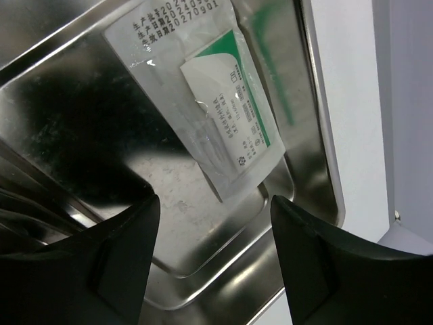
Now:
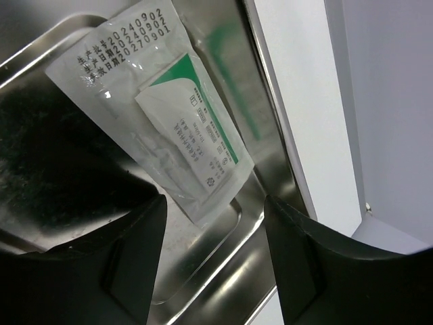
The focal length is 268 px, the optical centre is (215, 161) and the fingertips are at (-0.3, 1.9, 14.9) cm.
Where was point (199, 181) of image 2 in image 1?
[231, 158]
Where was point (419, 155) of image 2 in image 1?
out of view
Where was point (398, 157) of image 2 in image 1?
out of view
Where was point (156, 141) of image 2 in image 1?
[195, 113]
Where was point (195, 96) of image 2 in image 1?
[236, 73]
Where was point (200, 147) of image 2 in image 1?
[235, 124]
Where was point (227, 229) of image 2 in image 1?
[252, 213]
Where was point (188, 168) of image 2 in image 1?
[222, 144]
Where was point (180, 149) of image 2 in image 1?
[217, 124]
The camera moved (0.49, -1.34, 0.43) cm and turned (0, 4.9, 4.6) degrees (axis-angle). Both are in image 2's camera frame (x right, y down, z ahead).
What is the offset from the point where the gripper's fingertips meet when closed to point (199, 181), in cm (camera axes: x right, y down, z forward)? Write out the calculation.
Same point in image 1: (231, 158)
Lens distortion: small
Corrected for the turn = (231, 158) rotated by (0, -4.9, -4.6) degrees = (208, 158)
Disparity in y = 158 - 181 = -23 px
Pixels from centre = 158 - 161 = -3 px
Depth = (focal length · move down - pixels from centre · move ahead) / disparity = (268 · (-1.34) - (-3) · 0.43) / (-23) = (-359.12 - (-1.29)) / (-23) = -357.83 / (-23) = 15.6 cm
Right of the camera = (x - centre x) · depth / focal length = (199 - 215) · 15.6 / 268 = -0.9 cm
Down from the camera = (y - centre y) · depth / focal length = (181 - 161) · 15.6 / 268 = 1.2 cm
Offset = (right, down, depth) - fingertips = (-0.9, 1.2, 15.6) - (-0.3, 1.9, 14.9) = (-0.6, -0.7, 0.7) cm
Would closing now pinch that exact spot? maybe
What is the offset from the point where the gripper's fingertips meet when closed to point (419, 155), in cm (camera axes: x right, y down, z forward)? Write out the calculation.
Same point in image 1: out of view, so can't triangulate
Estimated depth ≈ 27.5 cm
Right of the camera ≈ 21.3 cm
Down from the camera ≈ -0.6 cm
Offset = (right, down, depth) - fingertips = (21.3, -0.6, 27.5) - (-0.3, 1.9, 14.9) = (21.6, -2.5, 12.6) cm
Would closing now pinch that exact spot? no
